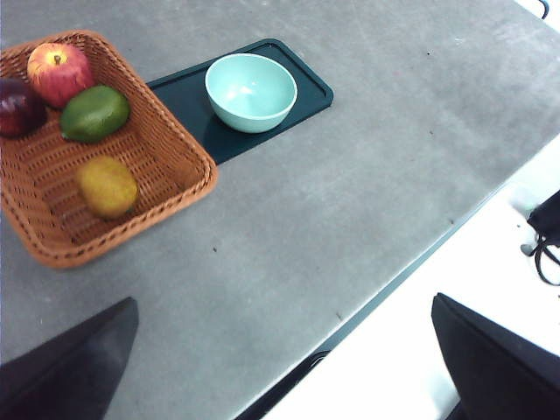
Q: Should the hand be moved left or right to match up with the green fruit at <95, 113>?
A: left
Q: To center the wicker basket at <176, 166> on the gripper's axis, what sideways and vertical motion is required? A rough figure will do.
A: 13 centimeters to the left and 4 centimeters down
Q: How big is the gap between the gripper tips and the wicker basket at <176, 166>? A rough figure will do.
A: 38 centimeters
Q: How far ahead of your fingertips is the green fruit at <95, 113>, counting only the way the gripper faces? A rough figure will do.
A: 35 centimeters
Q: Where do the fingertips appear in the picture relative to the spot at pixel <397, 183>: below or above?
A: below
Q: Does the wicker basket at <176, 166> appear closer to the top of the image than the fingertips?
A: yes
